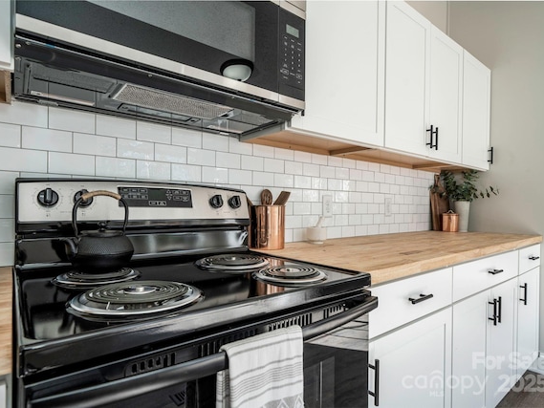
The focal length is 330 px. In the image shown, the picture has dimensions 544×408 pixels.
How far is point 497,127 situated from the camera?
2579 millimetres

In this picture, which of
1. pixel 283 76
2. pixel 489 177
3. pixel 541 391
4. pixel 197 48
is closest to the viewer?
pixel 197 48

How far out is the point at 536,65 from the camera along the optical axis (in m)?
2.39

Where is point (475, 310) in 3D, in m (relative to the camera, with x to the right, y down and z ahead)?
(0.96, 0.50, 1.58)

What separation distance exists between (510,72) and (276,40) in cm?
228

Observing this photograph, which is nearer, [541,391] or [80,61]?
[80,61]

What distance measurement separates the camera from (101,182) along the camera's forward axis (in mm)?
1051

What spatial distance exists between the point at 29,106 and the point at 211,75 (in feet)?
1.93

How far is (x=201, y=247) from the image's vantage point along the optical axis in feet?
4.03

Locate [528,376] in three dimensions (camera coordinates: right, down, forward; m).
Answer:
(1.75, 1.18, 2.29)

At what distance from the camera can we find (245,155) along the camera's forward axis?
60.3 inches

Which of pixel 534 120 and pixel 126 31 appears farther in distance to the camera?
pixel 534 120

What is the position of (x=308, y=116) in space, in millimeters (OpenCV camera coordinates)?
(145, -353, 1322)

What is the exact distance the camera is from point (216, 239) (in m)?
1.27

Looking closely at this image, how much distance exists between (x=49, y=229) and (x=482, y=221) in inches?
114

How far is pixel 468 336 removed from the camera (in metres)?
1.54

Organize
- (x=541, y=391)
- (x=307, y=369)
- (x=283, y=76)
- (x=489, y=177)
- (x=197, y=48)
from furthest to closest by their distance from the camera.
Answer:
(x=489, y=177) → (x=541, y=391) → (x=283, y=76) → (x=197, y=48) → (x=307, y=369)

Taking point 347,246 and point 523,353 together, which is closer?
point 347,246

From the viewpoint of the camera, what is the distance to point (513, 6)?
2.50 metres

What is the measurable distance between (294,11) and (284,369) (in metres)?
1.21

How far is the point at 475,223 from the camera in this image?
2700mm

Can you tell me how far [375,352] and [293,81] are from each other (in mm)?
959

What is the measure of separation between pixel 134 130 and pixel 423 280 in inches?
47.5
